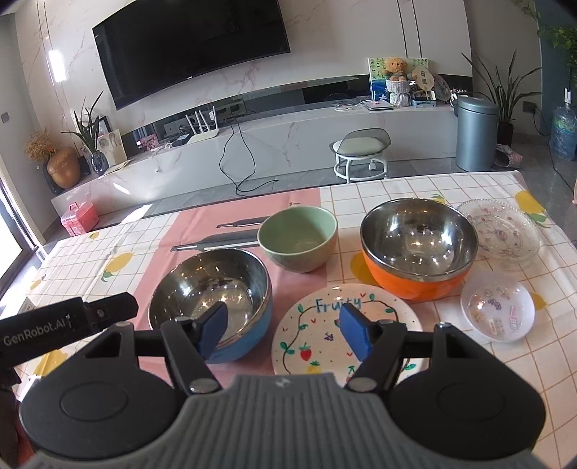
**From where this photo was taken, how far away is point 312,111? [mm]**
The depth is 1407 mm.

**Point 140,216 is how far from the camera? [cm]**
About 151 cm.

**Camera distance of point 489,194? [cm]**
37 cm from the camera.

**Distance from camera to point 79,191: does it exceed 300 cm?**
No.

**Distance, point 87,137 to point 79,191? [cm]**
It comes to 42 cm.

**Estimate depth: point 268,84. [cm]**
139 cm.

